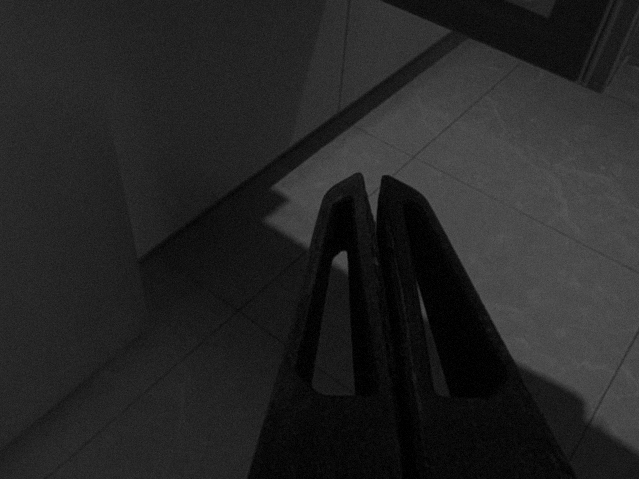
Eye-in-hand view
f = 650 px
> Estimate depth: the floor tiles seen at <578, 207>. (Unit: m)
1.47
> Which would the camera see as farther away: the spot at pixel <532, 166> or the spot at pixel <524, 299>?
spot at pixel <532, 166>
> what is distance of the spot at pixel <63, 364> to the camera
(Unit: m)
0.99
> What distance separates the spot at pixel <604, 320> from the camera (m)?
1.25
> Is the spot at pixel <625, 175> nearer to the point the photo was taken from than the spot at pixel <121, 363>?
No
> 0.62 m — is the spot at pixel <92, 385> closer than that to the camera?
No
